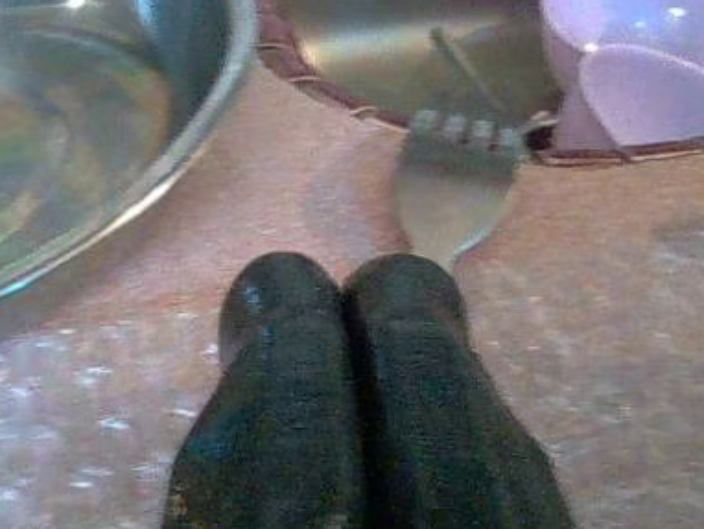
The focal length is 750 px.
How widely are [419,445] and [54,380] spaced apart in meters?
0.088

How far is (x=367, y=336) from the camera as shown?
8.0cm

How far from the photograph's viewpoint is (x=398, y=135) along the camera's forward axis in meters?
0.186

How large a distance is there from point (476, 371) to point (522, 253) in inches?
3.50

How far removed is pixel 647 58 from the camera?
0.368 metres

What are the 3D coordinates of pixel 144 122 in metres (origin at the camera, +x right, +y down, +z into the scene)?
(-0.052, -0.035, 0.182)

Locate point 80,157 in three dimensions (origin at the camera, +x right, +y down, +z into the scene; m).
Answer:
(-0.066, -0.026, 0.175)

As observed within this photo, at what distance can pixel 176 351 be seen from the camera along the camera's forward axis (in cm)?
13.5

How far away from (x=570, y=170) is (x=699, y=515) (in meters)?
0.085

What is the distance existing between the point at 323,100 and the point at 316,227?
4.9cm

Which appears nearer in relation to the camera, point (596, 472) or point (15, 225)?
point (596, 472)

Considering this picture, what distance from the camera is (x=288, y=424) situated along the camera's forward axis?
0.064 m

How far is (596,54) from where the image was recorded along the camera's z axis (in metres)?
0.357

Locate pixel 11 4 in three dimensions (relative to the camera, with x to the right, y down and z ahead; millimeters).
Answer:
(-92, -71, 194)

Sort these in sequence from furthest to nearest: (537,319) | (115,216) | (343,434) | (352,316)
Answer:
1. (537,319)
2. (115,216)
3. (352,316)
4. (343,434)

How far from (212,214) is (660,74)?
289 mm

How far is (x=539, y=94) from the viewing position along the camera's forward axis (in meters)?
0.438

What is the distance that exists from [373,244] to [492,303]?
2.8 cm

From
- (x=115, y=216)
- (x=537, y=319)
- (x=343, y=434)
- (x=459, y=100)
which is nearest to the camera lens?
(x=343, y=434)

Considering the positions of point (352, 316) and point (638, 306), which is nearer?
point (352, 316)

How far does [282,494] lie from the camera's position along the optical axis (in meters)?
0.059

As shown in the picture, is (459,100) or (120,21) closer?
(120,21)

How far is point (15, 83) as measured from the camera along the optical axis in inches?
7.54
